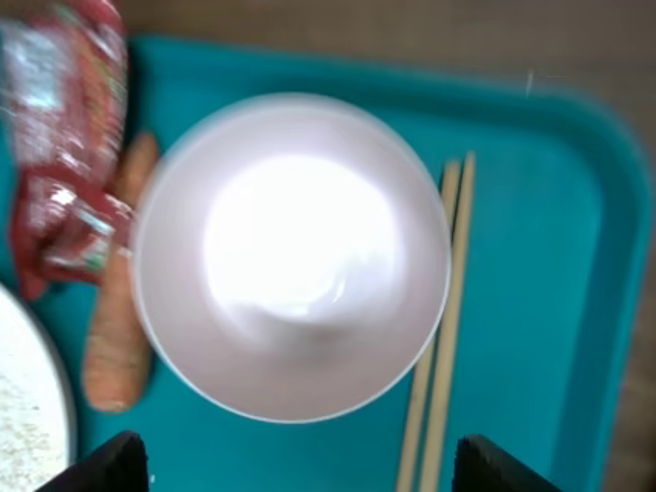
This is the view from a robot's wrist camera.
**Question:** Say whether the chopsticks at pixel x=444, y=373 is less than 190 millimetres from the pincer tips. Return a boolean.
**Answer:** True

**Question:** Along the gripper's forward direction, how far do the fingertips have left to the pink bowl at pixel x=291, y=256, in mm? Roughly is fine.
**Answer:** 125 millimetres.

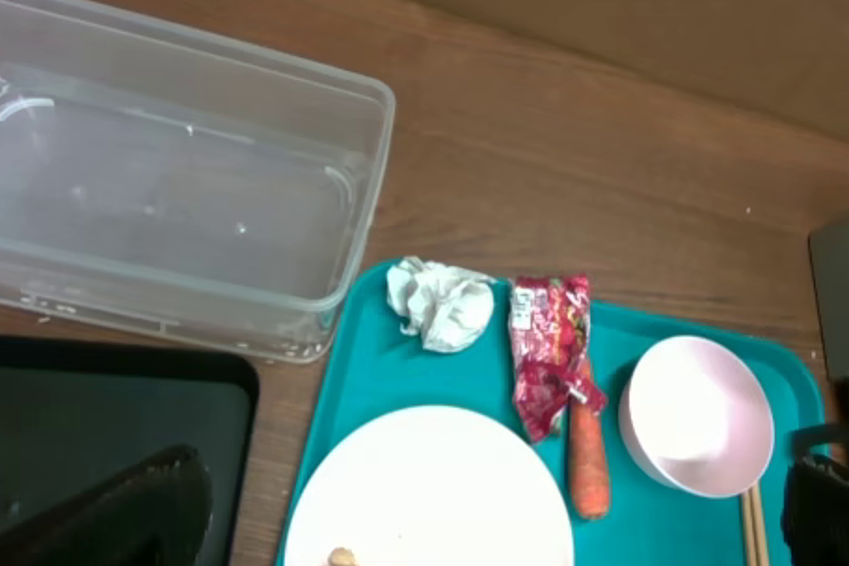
**Question:** Say whether the black tray at pixel x=69, y=447 is less than 210 millimetres from the pincer tips. Return a boolean.
**Answer:** False

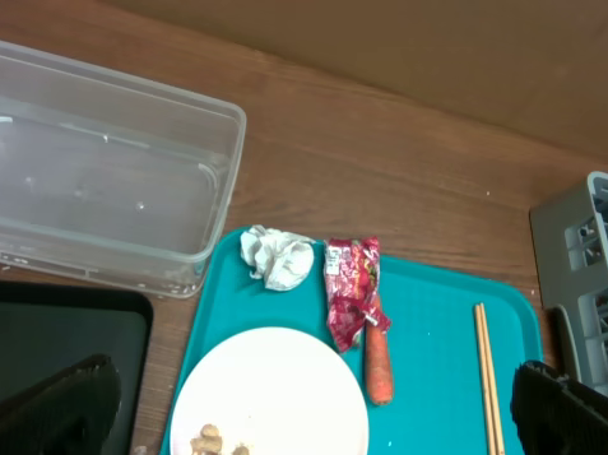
**Question:** Say whether the flat black tray at pixel x=24, y=351 is less than 620 millimetres from the pincer tips. Return a boolean.
**Answer:** True

